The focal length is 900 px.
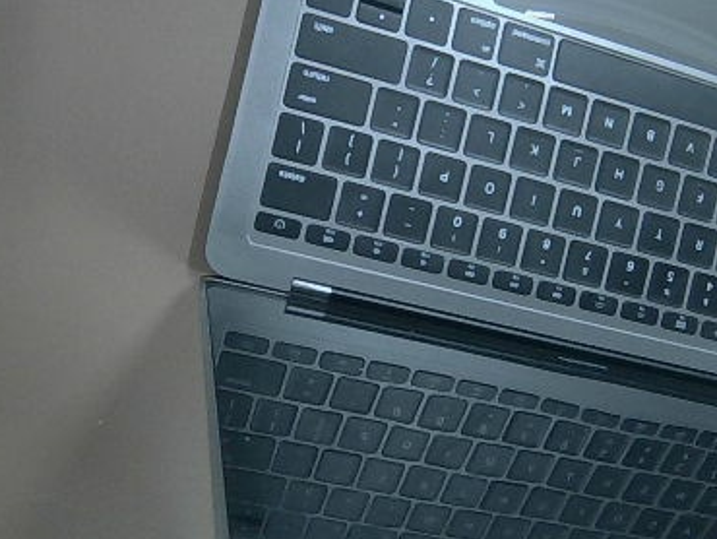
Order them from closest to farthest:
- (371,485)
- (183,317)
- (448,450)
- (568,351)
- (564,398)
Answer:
1. (371,485)
2. (448,450)
3. (564,398)
4. (183,317)
5. (568,351)

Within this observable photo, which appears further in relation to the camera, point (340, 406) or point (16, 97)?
point (16, 97)

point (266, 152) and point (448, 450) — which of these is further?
point (266, 152)

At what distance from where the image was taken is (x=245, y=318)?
29.5 centimetres

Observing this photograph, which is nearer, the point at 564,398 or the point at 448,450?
the point at 448,450

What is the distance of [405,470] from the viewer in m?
0.22

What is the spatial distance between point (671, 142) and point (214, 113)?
18.3 cm

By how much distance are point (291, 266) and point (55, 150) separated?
9.2 centimetres

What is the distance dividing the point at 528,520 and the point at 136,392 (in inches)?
6.51

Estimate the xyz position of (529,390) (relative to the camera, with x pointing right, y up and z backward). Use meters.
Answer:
(0.057, -0.041, -0.302)

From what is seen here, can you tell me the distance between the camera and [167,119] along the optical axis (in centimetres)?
32.3

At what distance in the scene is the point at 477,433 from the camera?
0.835ft

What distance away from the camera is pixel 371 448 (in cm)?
22.5

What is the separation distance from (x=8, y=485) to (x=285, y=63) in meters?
0.18

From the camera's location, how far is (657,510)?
239 millimetres

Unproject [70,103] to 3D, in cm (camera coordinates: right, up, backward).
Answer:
(-10.1, 5.8, -31.5)

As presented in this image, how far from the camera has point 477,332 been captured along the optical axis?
35.0 centimetres

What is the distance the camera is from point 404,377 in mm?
280

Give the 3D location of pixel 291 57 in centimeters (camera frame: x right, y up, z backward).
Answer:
(-2.4, 7.7, -32.6)

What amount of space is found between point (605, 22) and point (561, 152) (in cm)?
5.5

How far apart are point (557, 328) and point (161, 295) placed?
153mm

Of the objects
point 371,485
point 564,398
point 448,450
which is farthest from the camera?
point 564,398

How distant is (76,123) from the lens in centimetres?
31.6
